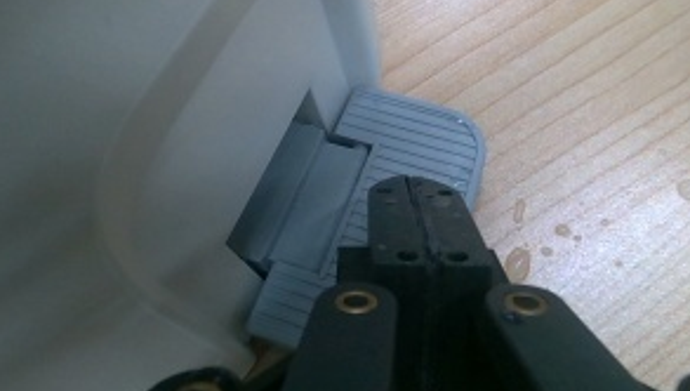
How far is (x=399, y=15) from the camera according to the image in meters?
0.171

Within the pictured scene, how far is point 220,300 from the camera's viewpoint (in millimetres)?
107

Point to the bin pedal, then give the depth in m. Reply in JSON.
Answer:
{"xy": [413, 142], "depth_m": 0.127}

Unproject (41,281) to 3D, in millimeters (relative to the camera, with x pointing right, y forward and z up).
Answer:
(-39, 67, -11)

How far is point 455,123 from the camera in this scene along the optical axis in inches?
5.09

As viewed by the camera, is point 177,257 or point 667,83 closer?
point 177,257

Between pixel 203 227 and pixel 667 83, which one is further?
pixel 667 83

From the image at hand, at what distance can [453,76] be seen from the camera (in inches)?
6.05

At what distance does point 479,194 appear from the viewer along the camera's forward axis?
13.3 cm

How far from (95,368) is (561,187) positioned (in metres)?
0.110

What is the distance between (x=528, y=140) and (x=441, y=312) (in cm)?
7.7

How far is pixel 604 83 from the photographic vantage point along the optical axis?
0.462 ft

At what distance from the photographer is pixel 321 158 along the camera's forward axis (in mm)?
129

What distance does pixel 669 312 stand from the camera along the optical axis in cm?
11.0

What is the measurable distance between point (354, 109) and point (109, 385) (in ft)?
0.271

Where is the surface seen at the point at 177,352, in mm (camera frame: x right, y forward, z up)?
(-27, 83, -25)

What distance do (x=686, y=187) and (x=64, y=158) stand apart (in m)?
0.131

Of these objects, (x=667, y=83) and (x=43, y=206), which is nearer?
(x=43, y=206)
